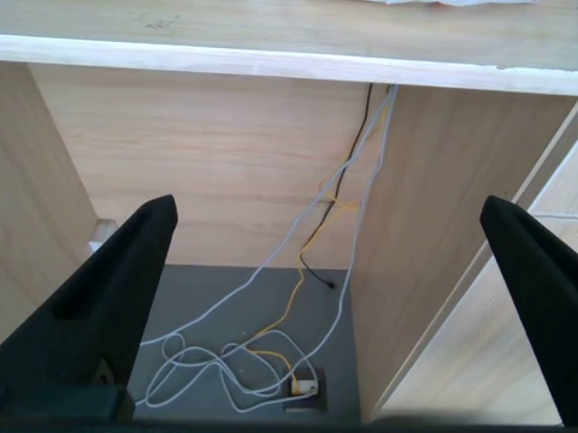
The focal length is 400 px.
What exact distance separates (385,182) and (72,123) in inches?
28.07

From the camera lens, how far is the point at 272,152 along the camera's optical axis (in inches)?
38.25

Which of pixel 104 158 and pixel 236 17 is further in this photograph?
pixel 104 158

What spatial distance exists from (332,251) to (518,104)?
86.3cm

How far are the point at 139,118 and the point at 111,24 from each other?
66.0 centimetres

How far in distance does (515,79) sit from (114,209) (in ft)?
3.524

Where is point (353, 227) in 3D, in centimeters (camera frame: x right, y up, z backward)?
(18.5, -3.4, -115.0)

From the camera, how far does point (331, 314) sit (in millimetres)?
1206

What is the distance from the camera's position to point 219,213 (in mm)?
1134

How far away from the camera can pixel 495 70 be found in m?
0.265

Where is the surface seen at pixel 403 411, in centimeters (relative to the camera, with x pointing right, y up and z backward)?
(24.7, -41.9, -85.3)

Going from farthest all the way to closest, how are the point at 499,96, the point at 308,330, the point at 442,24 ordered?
the point at 308,330, the point at 499,96, the point at 442,24

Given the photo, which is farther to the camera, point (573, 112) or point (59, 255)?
point (59, 255)

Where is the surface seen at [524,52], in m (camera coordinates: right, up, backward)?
(0.169, 0.118, -0.288)

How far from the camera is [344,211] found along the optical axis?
110.0cm

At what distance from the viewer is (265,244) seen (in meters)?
1.225

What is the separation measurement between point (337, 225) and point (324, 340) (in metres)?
0.332

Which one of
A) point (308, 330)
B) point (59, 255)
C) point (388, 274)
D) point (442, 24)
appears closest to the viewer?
point (442, 24)

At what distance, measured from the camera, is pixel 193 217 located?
1.147 m

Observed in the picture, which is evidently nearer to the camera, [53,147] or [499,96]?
[499,96]

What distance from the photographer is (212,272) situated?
1.293 metres

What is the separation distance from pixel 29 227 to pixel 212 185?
0.408m

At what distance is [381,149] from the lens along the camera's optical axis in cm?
93.9
